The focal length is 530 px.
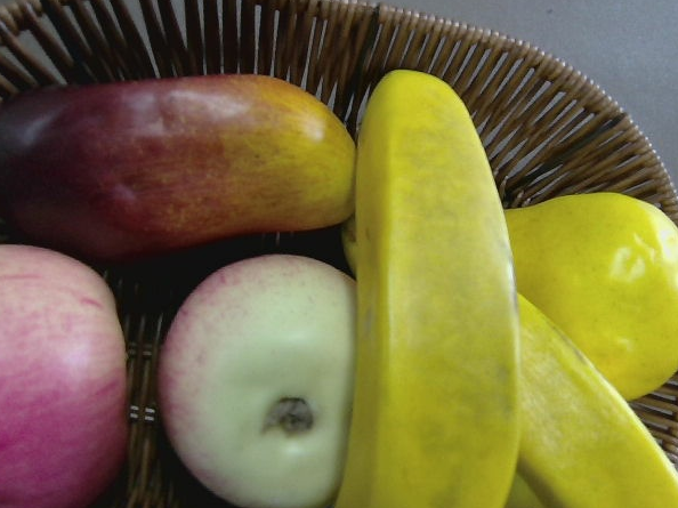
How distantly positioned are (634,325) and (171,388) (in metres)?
0.144

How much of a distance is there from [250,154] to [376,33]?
0.070 m

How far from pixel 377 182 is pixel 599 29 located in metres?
0.179

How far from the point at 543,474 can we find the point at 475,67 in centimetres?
14.5

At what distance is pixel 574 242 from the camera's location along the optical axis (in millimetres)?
177

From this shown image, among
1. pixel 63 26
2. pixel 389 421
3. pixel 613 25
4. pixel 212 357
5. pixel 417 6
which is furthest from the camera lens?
pixel 613 25

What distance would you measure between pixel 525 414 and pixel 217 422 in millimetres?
79

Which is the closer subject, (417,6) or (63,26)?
(63,26)

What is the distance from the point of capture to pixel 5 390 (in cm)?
12.0

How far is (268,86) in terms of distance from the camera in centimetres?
16.7

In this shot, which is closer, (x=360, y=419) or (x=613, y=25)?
(x=360, y=419)

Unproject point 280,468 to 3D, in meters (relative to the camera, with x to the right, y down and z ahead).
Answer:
(-0.016, 0.058, 0.144)

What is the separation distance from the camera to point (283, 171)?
163mm

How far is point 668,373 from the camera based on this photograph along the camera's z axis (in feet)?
0.588

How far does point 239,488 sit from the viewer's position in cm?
14.5

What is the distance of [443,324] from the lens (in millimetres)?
126

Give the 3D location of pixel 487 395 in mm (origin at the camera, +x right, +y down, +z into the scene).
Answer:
(35, 33, 123)

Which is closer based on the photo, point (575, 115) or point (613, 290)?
point (613, 290)

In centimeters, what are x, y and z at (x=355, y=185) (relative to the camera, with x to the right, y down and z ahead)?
(0.6, -2.3, 17.9)

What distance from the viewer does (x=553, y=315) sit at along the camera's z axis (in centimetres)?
17.4

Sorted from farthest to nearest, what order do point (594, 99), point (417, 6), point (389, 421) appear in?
point (417, 6) → point (594, 99) → point (389, 421)

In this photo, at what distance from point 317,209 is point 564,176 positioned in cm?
11.9

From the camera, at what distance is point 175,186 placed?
0.155 meters
